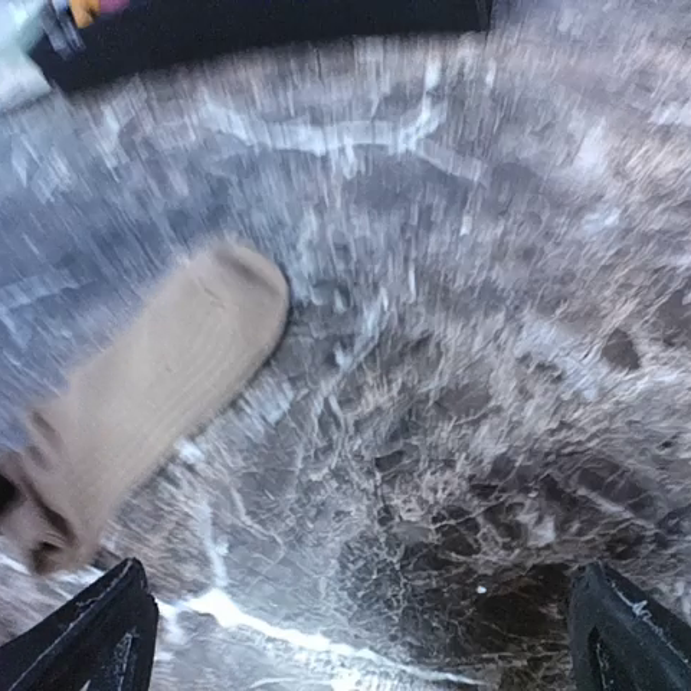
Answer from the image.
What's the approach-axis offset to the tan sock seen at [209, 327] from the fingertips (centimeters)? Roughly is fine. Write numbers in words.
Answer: Fourteen centimetres.
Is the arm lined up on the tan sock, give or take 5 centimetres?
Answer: Nope.
